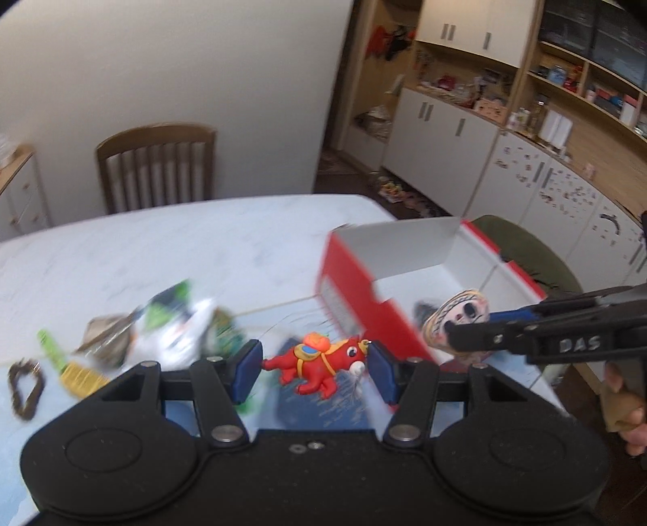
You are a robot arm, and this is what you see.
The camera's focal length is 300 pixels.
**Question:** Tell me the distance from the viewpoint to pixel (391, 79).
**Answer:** 2430 mm

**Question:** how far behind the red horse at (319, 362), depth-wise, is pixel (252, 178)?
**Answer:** 1167 mm

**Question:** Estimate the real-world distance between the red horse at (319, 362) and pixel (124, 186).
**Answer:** 1110 mm

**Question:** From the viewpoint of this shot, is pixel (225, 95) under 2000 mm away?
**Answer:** yes

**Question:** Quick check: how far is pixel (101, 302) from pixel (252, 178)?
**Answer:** 1084 mm

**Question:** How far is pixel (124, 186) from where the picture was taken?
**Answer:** 913 mm

